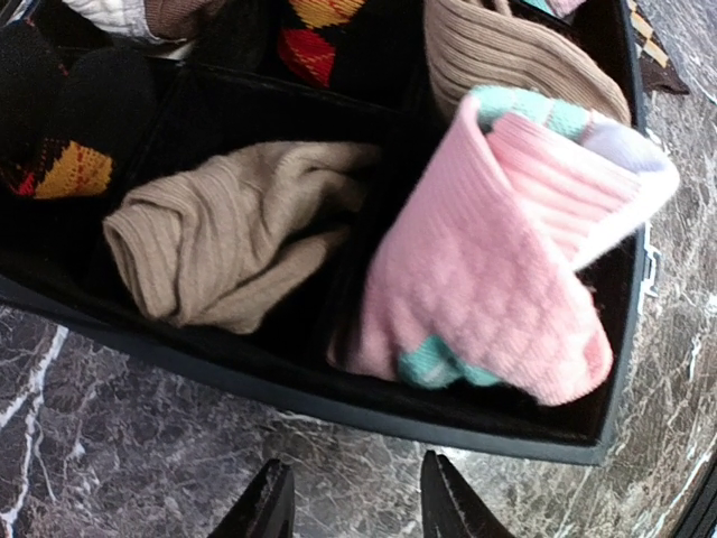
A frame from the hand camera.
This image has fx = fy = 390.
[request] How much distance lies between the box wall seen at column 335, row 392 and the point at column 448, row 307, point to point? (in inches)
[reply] about 1.3 inches
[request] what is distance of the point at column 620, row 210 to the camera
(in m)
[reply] about 0.078 metres
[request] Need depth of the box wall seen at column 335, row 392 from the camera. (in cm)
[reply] about 8.6 centimetres
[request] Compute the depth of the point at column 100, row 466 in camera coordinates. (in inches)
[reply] about 5.6 inches
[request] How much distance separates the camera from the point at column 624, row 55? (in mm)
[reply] about 111 millimetres
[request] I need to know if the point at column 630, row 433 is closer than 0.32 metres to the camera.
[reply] yes
